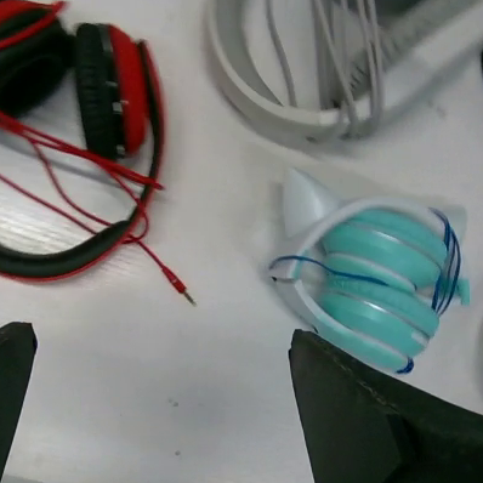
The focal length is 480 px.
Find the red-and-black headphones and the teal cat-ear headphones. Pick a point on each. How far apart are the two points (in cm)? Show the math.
Red-and-black headphones: at (6, 52), depth ≈ 27.7 cm
Teal cat-ear headphones: at (387, 253), depth ≈ 32.5 cm
Gap across the image ≈ 26.9 cm
Depth gap = 32.5 − 27.7 = 4.8 cm
Distance = √(gap across the image² + depth gap²) = √(26.9² + 4.8²) = 27.3 cm
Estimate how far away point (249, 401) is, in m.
0.383
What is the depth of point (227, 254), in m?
0.382
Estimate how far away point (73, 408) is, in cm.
36.3
